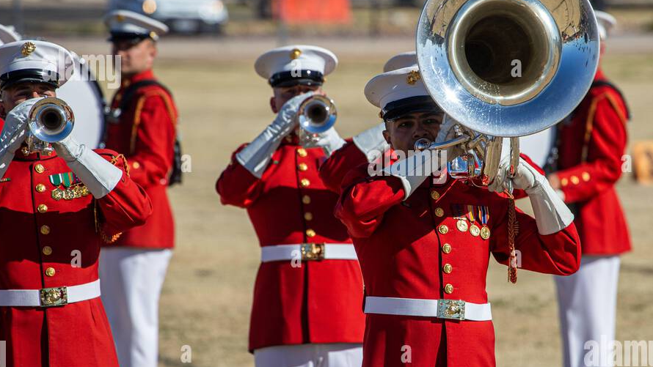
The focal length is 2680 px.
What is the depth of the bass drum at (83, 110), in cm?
1160.9
